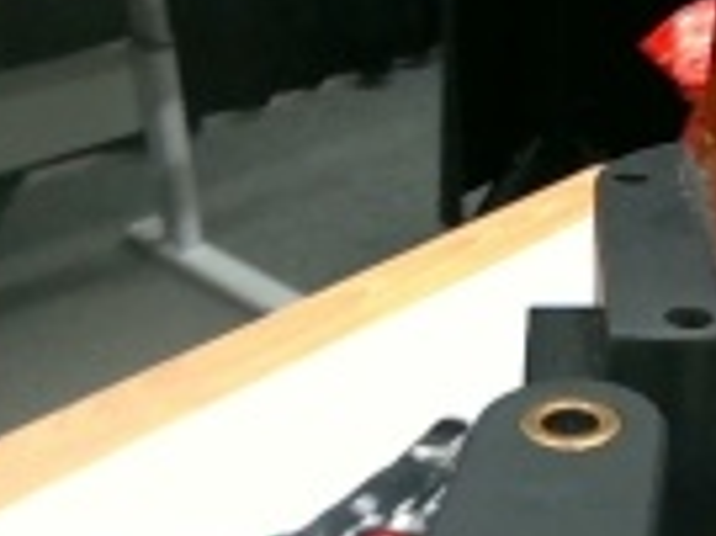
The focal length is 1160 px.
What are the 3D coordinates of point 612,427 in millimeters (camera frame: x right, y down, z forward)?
(17, 11, 76)

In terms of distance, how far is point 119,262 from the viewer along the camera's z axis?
2.149m

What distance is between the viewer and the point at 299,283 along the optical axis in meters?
2.005

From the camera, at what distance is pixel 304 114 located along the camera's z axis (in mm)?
2736

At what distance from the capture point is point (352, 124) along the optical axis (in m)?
2.678

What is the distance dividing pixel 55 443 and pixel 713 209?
0.485 metres

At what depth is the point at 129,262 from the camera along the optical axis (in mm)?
2146

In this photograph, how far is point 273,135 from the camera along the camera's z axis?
8.627 ft

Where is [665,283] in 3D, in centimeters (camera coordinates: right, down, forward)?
(2.5, 0.1, 9.3)

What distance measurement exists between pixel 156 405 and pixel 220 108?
2.144 metres

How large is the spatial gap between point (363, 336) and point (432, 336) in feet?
0.114

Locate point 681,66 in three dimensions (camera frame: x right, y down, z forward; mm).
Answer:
(108, -68, 374)

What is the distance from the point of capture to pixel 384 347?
1.926 ft

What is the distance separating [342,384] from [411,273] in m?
0.136

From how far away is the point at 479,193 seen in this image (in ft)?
5.804

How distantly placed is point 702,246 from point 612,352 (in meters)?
0.019

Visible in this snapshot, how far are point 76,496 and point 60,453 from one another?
44 millimetres

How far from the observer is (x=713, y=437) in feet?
0.279
